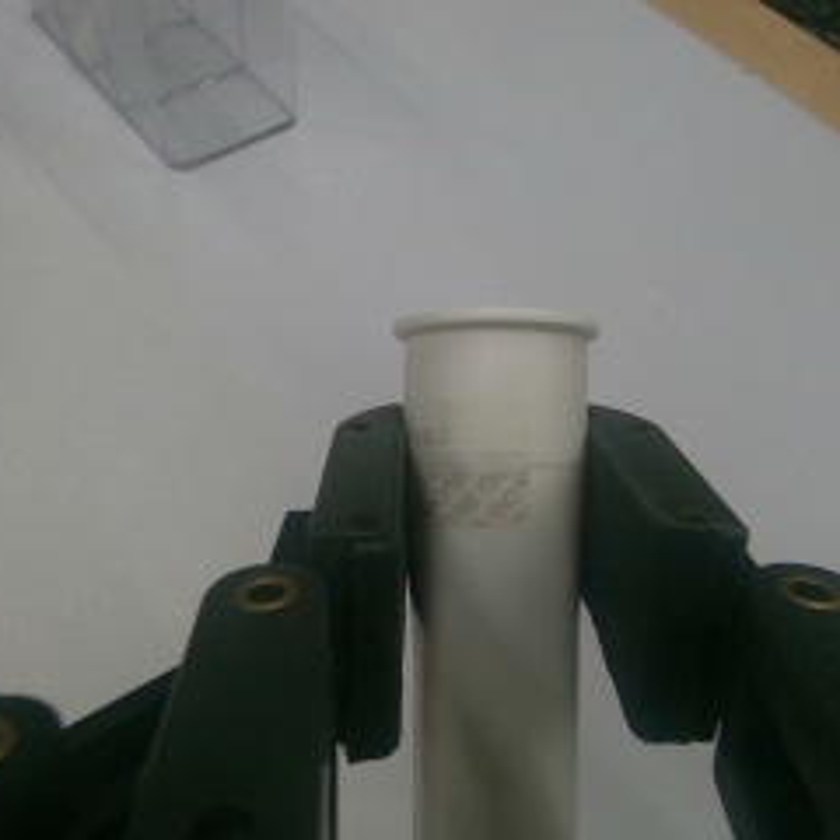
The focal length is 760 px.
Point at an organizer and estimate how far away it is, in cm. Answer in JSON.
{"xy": [176, 68], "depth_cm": 26.5}
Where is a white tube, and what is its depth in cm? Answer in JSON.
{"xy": [495, 526], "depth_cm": 8.1}
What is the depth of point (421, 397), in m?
0.086
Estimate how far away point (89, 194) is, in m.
0.281
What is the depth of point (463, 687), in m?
0.084
